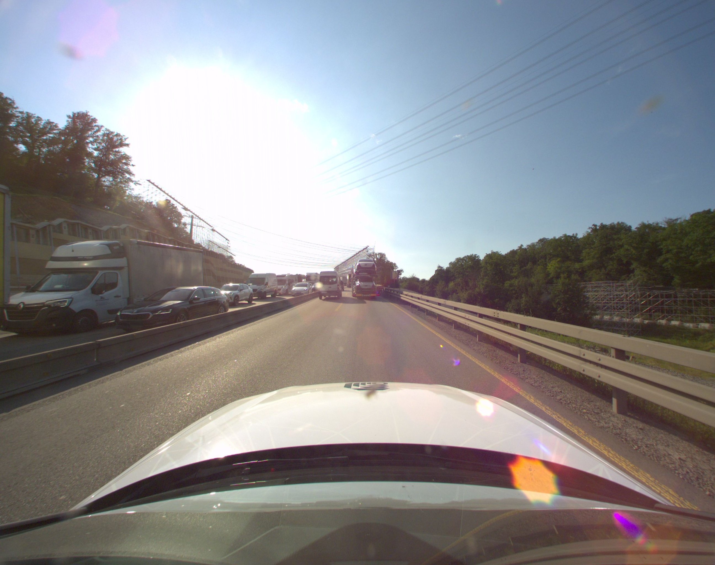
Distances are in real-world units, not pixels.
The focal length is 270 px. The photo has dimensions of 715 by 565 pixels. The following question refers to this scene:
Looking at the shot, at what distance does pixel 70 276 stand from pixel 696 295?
121 meters

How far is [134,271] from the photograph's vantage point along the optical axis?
10605mm

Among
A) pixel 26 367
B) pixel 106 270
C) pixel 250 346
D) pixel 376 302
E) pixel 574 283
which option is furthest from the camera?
pixel 574 283

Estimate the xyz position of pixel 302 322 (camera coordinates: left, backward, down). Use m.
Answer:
(2.33, -10.42, 1.60)

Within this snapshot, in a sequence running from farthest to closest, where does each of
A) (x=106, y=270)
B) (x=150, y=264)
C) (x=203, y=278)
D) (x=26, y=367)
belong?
(x=203, y=278) → (x=150, y=264) → (x=106, y=270) → (x=26, y=367)

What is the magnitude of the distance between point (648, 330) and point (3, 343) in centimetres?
10028

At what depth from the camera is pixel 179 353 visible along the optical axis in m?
5.96

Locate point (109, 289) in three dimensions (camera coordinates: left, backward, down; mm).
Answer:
(8998, -9514, 310)

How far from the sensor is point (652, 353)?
148 feet

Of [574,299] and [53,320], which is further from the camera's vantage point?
[574,299]

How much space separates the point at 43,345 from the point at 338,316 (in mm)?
8987

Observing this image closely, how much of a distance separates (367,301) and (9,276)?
17527mm

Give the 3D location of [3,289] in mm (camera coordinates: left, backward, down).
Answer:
(8798, -6564, 214)

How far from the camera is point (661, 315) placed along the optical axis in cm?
7626

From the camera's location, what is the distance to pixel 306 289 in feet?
102

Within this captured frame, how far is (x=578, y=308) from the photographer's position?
61.5 m

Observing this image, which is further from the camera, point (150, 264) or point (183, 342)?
point (150, 264)

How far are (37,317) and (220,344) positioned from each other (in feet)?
20.4

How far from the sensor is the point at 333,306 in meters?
17.1

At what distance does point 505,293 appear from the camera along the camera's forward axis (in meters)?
79.1

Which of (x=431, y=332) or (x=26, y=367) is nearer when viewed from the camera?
(x=26, y=367)

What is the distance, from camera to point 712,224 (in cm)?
6620

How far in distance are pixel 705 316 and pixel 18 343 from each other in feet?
376
